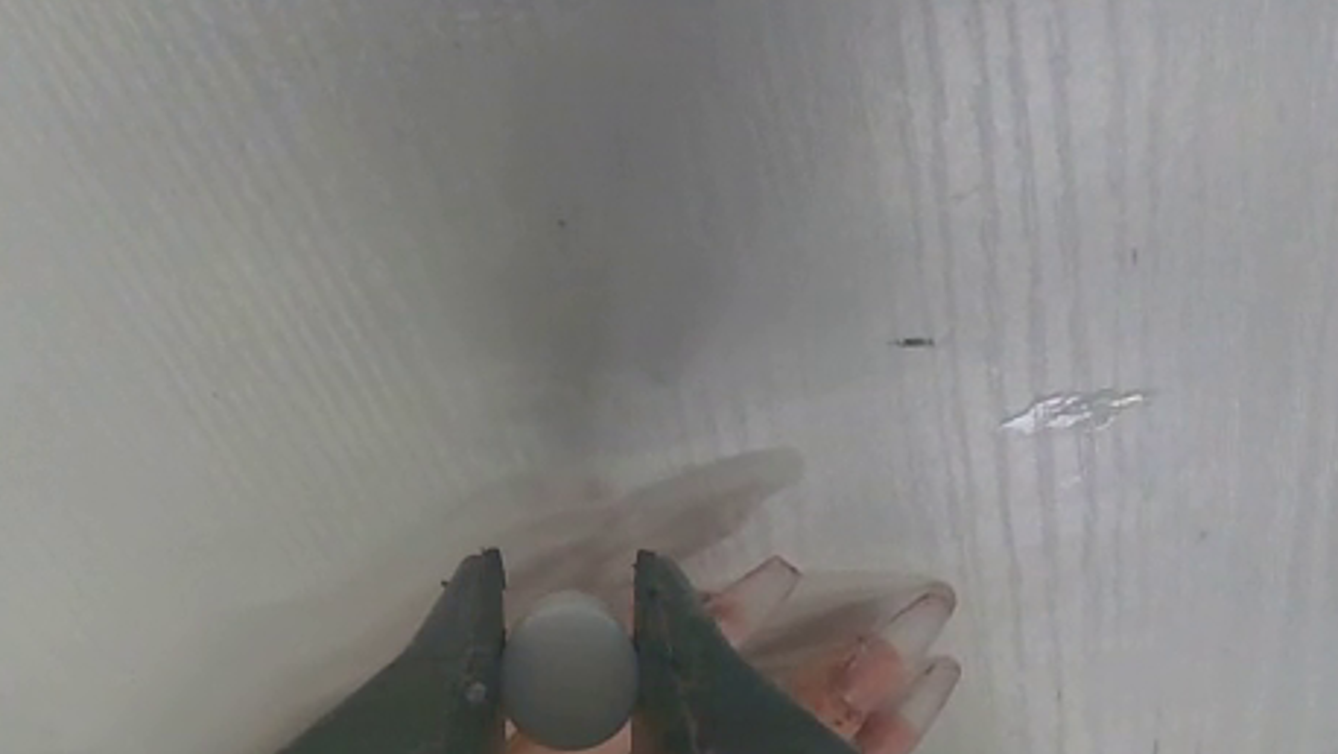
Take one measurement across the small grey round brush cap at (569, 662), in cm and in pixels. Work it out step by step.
Actual span ≈ 1.7 cm
Edges: (569, 594), (569, 749)
Span in pixels = 749 − 594 = 155 px
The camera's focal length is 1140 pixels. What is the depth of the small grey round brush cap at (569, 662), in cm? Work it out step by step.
Distance from the camera = focal length × actual span ÷ span in pixels = 1140 × 1.7 ÷ 155 = 12.5 cm
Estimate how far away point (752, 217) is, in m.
0.139
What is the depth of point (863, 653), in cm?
17.4
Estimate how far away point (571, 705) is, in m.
0.123
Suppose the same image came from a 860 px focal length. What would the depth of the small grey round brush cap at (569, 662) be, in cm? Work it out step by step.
Distance from the camera = focal length × actual span ÷ span in pixels = 860 × 1.7 ÷ 155 = 9.4 cm
